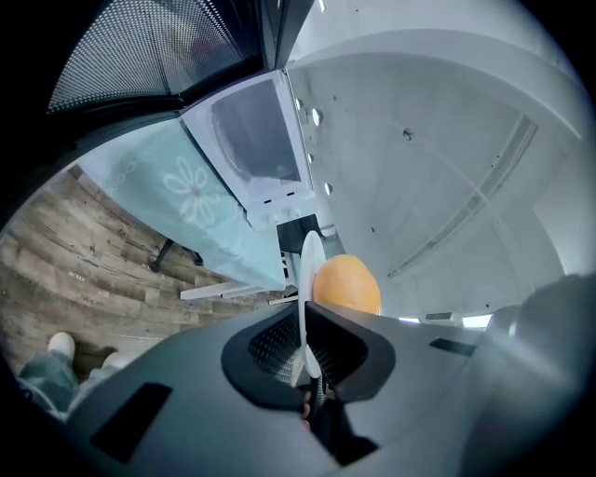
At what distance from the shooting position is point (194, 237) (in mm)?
264

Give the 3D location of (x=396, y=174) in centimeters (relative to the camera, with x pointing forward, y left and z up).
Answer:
(255.3, -209.0, 133.9)

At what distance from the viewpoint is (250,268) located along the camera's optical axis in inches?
17.30

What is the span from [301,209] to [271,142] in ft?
0.736

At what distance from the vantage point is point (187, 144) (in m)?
0.238

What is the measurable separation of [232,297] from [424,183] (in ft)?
11.328

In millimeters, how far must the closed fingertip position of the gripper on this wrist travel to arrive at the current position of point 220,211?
327

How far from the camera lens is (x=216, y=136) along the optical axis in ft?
0.910

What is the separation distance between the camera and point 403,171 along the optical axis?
2.322 m

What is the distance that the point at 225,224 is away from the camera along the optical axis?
342 millimetres

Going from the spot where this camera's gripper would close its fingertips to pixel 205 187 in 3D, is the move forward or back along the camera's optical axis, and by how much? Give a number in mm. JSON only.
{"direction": "forward", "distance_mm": 178}

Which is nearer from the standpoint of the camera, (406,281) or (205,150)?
(205,150)

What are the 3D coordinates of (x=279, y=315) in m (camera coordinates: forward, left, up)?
(0.085, 0.013, -0.052)

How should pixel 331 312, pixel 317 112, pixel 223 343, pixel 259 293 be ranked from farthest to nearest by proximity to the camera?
1. pixel 317 112
2. pixel 259 293
3. pixel 331 312
4. pixel 223 343

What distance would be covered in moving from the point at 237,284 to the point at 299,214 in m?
0.536

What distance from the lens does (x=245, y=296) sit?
1555 millimetres

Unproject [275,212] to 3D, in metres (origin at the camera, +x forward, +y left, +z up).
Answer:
(0.458, 0.080, 0.078)

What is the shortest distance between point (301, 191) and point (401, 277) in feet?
15.817

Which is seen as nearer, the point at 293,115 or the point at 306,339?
the point at 306,339

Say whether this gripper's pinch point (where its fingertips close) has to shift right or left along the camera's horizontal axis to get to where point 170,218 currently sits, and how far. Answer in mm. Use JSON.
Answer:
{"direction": "left", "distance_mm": 243}

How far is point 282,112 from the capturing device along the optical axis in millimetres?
249

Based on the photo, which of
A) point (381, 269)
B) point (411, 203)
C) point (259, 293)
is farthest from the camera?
point (381, 269)

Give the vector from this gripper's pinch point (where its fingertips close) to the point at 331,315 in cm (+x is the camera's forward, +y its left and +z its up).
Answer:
(-2.6, -1.3, 0.2)

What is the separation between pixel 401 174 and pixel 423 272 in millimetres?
2408

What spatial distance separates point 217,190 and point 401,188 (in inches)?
137.13

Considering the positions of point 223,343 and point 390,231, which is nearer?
point 223,343

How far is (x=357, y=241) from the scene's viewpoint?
16.457ft
